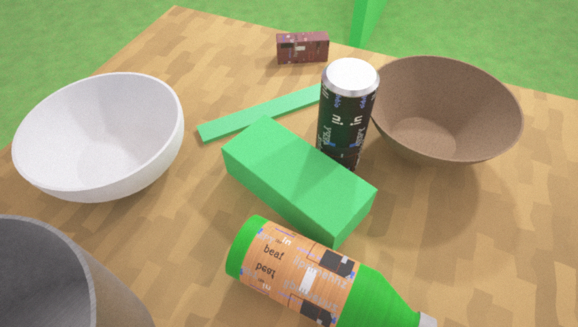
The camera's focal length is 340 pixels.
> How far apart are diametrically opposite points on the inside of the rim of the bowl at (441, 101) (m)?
0.16
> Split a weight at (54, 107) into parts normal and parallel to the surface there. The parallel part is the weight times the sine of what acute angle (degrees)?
84
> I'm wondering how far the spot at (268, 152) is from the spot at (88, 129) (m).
0.25
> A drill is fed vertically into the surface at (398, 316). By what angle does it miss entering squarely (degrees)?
27
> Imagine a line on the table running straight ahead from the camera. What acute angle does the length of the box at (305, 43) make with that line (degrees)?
86
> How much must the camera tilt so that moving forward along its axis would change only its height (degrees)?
37
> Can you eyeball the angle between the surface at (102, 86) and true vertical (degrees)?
7
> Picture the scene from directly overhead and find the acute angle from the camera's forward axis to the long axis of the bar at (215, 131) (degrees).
64
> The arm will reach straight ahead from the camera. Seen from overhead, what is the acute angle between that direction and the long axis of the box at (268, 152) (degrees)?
47
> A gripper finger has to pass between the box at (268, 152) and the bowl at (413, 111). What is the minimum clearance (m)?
0.05
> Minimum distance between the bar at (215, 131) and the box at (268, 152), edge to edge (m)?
0.03
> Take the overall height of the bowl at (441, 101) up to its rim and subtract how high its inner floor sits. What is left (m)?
0.07
